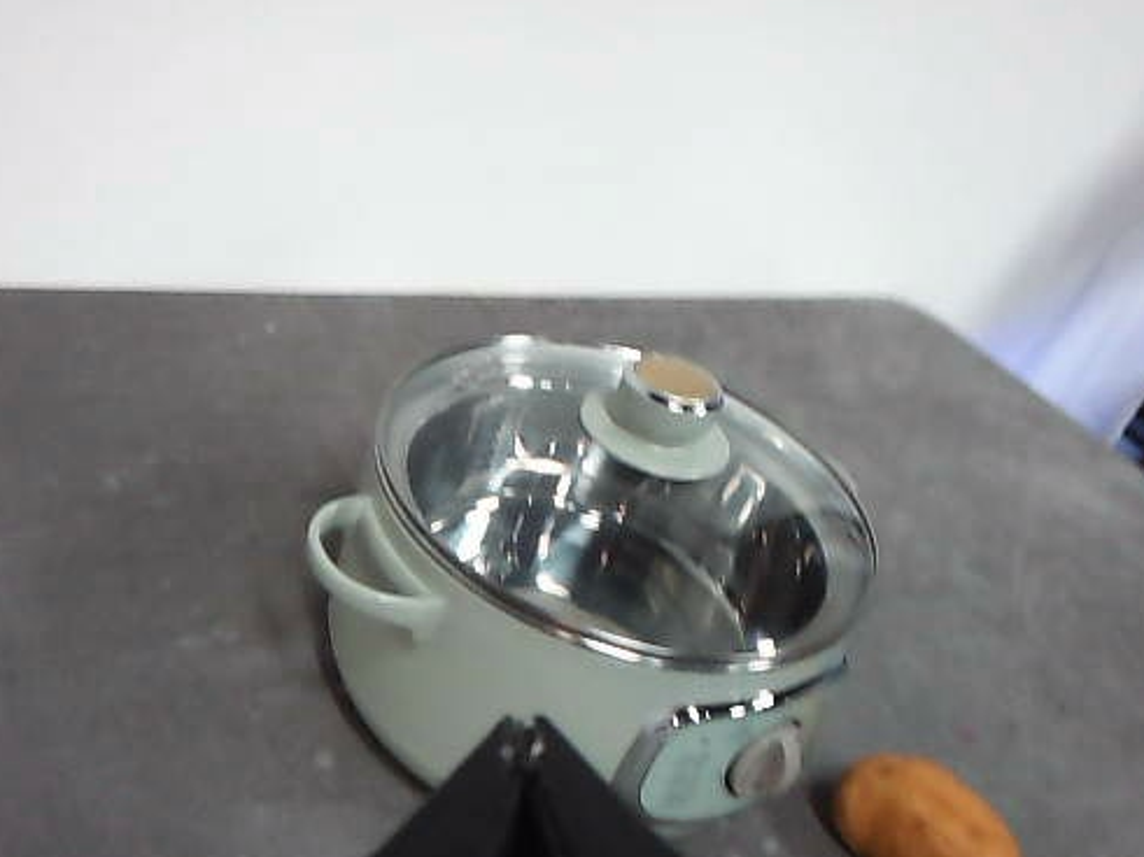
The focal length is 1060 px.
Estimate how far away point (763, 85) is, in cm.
91.5
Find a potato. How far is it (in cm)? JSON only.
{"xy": [928, 834], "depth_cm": 49.2}
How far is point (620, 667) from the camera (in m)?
0.392
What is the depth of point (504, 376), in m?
0.536
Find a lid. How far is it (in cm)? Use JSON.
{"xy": [590, 480], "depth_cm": 50.5}
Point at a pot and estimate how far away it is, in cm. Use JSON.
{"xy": [585, 543], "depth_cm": 58.0}
